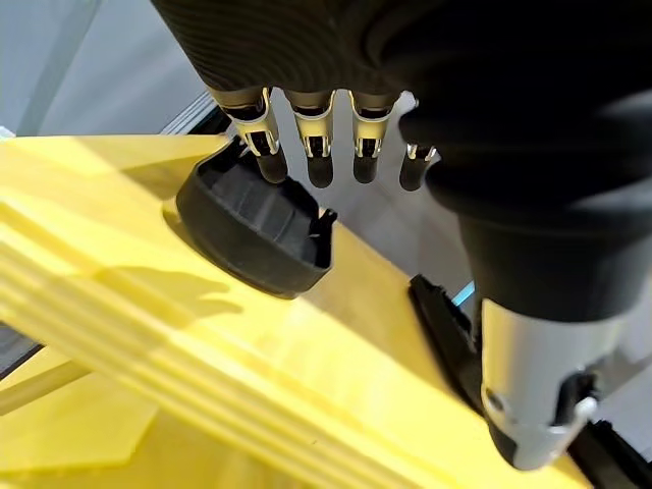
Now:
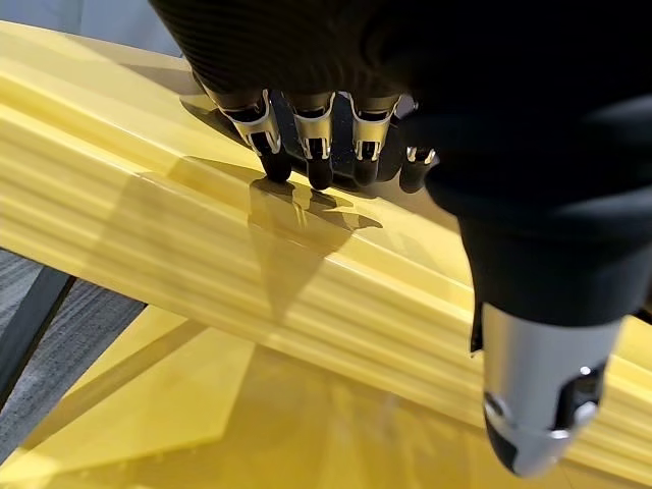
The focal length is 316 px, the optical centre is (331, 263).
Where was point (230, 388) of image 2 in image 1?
[143, 414]
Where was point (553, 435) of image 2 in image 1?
on the gripper
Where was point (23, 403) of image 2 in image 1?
out of view
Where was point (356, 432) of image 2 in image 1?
[254, 470]
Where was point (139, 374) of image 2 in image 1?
[55, 389]
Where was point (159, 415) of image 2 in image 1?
[67, 432]
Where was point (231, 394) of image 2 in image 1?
[143, 421]
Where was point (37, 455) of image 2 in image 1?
out of view
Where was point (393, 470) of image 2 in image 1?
out of view
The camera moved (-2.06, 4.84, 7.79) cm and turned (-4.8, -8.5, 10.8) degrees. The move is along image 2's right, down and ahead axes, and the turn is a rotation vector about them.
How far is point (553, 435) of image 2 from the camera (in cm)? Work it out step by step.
In image 1: it moves with the camera, so can't triangulate
Depth ≈ 6.9 cm
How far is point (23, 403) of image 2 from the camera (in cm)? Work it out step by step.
In image 1: out of view, so can't triangulate
Depth ≈ 52.8 cm
